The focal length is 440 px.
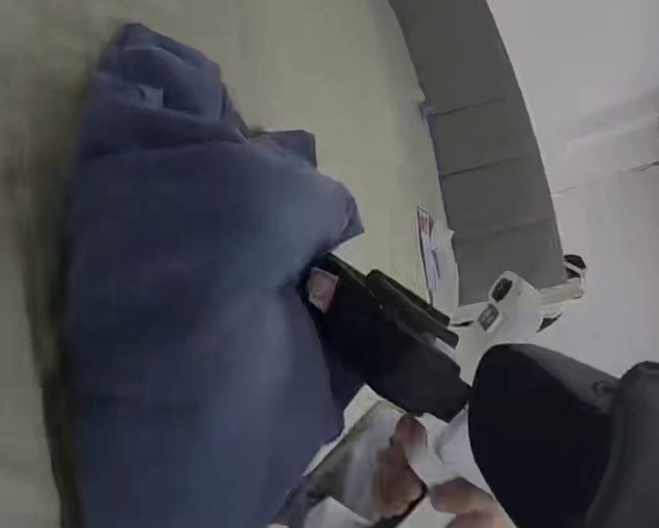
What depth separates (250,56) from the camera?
0.863 ft

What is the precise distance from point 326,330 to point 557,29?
2651mm

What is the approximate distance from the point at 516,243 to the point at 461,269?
14.9cm

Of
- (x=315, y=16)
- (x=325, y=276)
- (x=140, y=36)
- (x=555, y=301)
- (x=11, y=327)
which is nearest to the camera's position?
(x=11, y=327)

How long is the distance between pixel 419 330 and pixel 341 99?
32.4 cm

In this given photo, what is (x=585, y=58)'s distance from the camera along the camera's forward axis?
2.597 metres

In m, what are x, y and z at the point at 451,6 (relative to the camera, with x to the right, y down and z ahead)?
(0.377, -0.689, 1.084)

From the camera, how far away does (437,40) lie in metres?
1.096

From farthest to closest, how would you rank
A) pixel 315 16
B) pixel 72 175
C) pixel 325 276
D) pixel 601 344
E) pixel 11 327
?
pixel 601 344 > pixel 315 16 > pixel 325 276 > pixel 72 175 > pixel 11 327

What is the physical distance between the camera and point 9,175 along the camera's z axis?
102mm

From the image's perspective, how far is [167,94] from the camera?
162 mm

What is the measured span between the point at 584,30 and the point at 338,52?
2531mm

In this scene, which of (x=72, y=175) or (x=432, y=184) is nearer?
(x=72, y=175)

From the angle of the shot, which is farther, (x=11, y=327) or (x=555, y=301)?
(x=555, y=301)

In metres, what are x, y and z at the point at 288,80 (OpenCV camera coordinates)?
(-0.030, -0.142, 0.325)

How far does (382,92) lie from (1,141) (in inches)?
27.99

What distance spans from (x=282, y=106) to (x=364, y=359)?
184mm

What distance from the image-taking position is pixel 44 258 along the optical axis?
0.114 m

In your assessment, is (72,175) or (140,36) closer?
(72,175)

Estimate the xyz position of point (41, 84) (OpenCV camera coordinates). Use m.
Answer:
(-0.091, -0.054, 0.112)

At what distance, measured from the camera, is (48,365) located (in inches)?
4.45

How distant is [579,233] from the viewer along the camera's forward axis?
397.4 centimetres

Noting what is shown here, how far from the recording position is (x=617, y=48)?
8.275 ft
